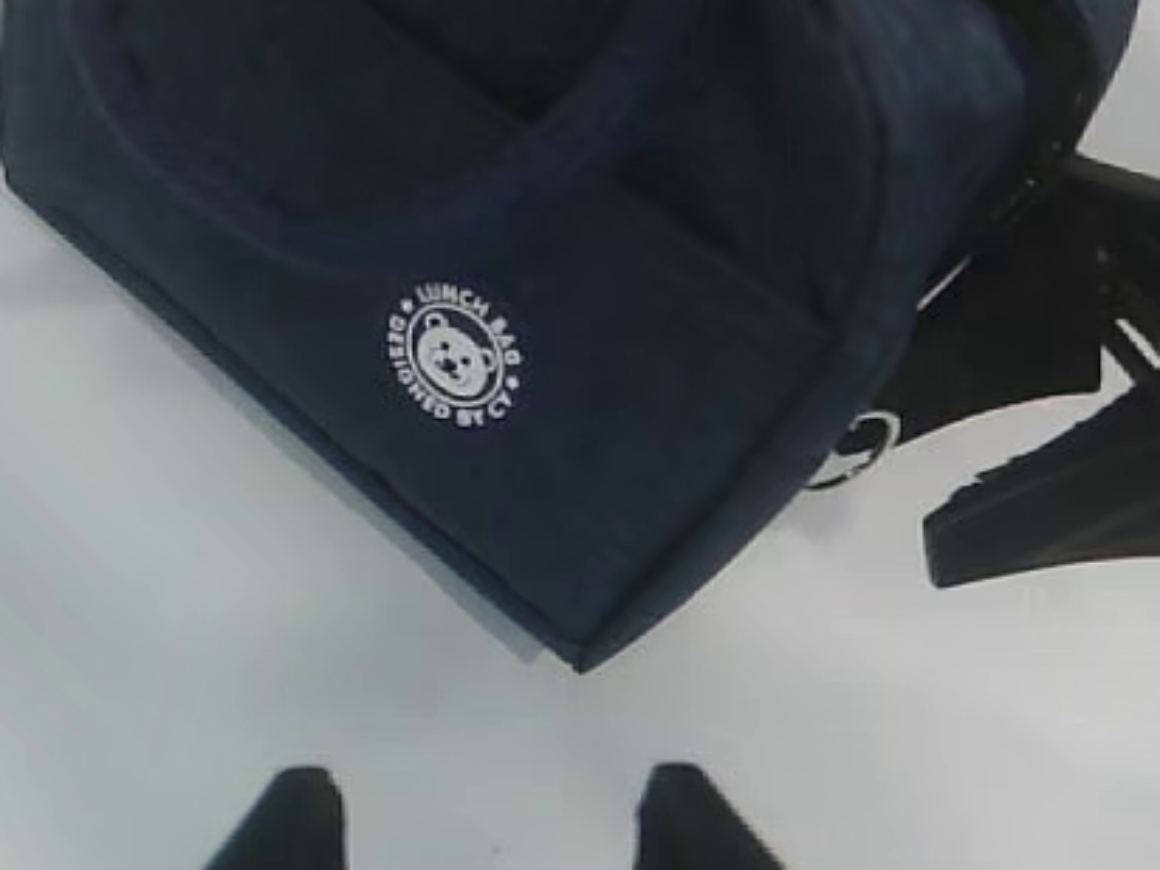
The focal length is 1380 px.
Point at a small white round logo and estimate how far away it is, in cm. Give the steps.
Position in the image: (455, 360)
Opposite edges: (401, 301), (509, 409)
Size in pixels = sqrt((509 - 401)**2 + (409 - 301)**2) = 153 px
Actual size ~ 3.3 cm
Distance = focal length * actual size / size in pixels = 1380 * 3.3 / 153 = 29.8 cm
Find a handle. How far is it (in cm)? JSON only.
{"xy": [506, 190], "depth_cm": 25.6}
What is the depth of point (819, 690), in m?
0.380
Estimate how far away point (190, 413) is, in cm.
37.5
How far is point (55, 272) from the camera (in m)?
0.386
